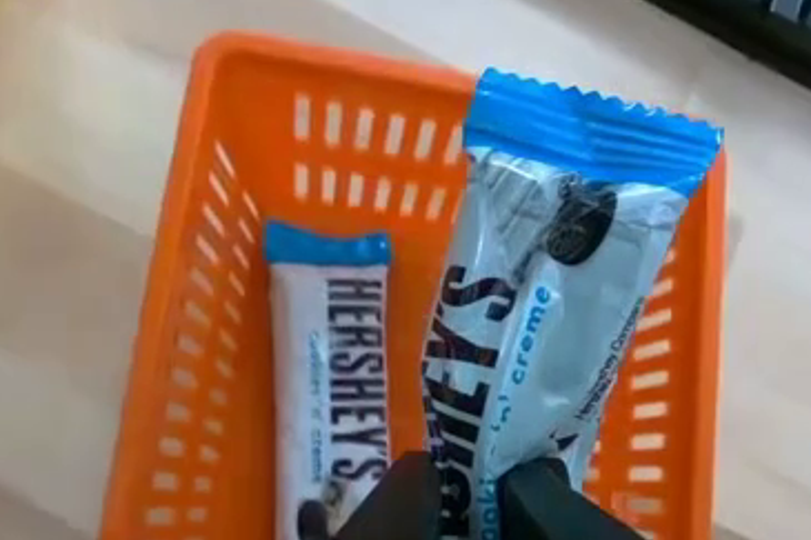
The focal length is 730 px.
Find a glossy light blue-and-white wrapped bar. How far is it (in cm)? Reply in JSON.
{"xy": [545, 310], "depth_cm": 9.6}
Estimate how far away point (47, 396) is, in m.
0.183
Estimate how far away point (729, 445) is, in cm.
20.6
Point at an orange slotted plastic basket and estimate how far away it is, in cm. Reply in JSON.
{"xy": [225, 423], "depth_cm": 17.2}
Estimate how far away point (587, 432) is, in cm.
10.3
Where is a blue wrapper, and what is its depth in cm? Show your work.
Position in the image: (323, 376)
Edge pixels: (278, 410), (385, 410)
Apparent size = 385 − 278 = 107 px
True size ≈ 2.6 cm
Distance = focal length × true size / apparent size = 730 × 2.6 / 107 = 17.7 cm
